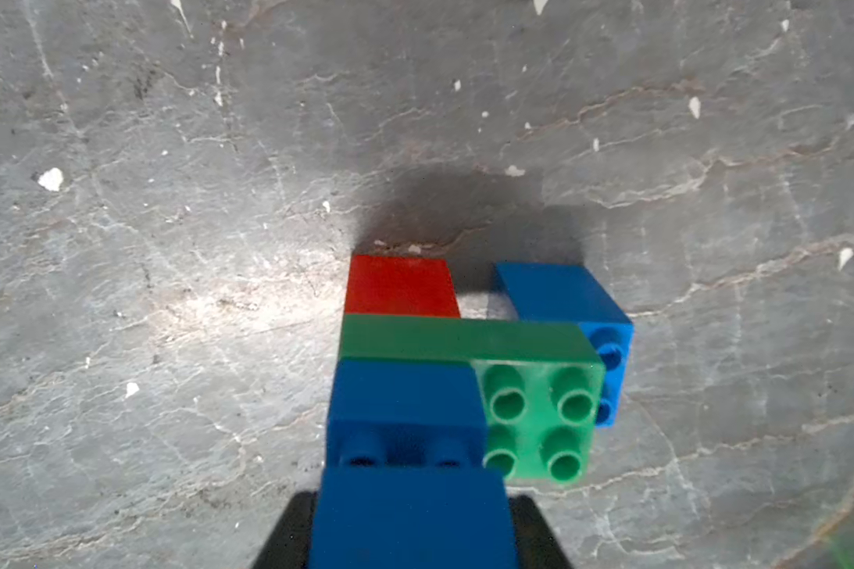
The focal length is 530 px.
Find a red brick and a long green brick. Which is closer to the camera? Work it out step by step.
Red brick: pixel (395, 286), depth ≈ 15.5 cm
Long green brick: pixel (540, 415), depth ≈ 12.3 cm
Compare the depths: 12.3 < 15.5
Closer to the camera: long green brick
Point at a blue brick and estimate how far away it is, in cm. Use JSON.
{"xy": [415, 560], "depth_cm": 7.3}
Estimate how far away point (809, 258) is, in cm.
18.4
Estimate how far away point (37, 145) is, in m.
0.158
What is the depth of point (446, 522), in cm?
7.8
